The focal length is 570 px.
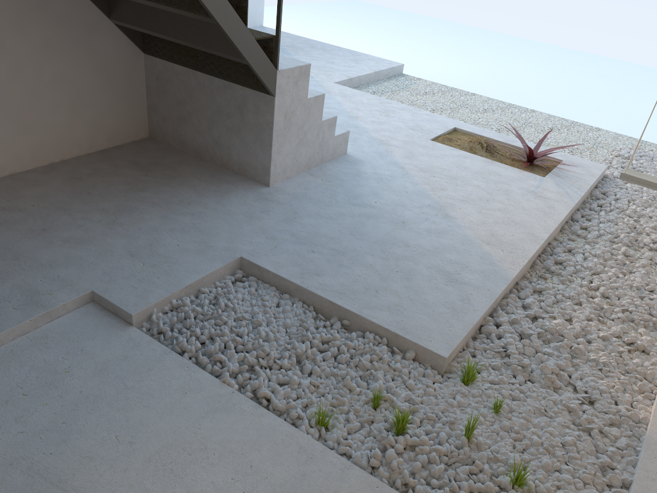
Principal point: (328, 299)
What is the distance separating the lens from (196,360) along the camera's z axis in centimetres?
242

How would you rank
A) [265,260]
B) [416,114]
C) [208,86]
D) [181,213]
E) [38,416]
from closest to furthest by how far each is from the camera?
[38,416] → [265,260] → [181,213] → [208,86] → [416,114]

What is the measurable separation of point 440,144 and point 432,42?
9430 millimetres

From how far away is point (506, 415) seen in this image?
2328mm

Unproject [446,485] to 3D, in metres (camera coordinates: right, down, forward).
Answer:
(0.42, 0.66, 2.01)

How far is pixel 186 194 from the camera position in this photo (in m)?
3.48

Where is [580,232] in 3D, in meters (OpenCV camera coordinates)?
(1.73, -0.46, 3.89)

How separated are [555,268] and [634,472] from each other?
5.04ft

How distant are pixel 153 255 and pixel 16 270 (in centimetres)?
62

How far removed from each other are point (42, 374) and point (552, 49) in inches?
592

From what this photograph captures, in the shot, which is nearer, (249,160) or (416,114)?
(249,160)

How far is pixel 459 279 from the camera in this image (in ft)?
9.97

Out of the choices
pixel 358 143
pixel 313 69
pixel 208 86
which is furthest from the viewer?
pixel 313 69

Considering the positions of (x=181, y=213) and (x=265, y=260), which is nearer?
(x=265, y=260)

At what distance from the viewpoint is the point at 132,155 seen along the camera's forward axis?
3868 millimetres

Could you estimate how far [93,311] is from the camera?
2.55 meters

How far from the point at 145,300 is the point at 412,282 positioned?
4.37 feet

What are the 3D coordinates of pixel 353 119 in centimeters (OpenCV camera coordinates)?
(22, -162, 508)

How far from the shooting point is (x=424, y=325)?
2658 mm

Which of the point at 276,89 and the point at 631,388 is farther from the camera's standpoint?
the point at 276,89

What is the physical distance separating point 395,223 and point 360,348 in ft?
3.93

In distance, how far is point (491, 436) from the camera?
7.36ft

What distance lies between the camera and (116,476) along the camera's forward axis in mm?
1868
